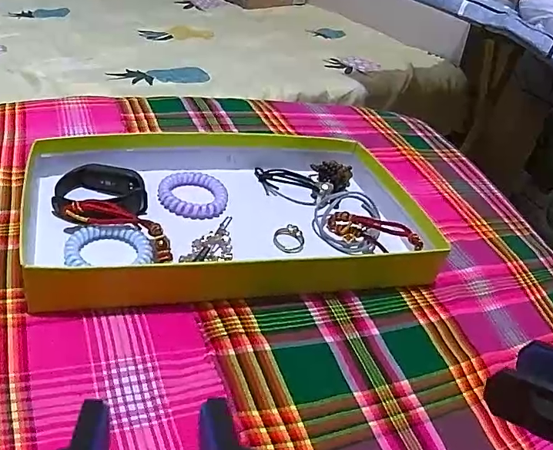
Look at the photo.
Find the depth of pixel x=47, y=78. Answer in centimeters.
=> about 67.0cm
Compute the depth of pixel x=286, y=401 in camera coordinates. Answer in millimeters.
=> about 229mm
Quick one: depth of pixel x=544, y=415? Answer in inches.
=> about 5.4in
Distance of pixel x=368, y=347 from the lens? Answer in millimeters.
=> about 276mm
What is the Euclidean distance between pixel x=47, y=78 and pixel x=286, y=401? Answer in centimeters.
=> about 65.9cm
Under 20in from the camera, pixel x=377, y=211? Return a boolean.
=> true
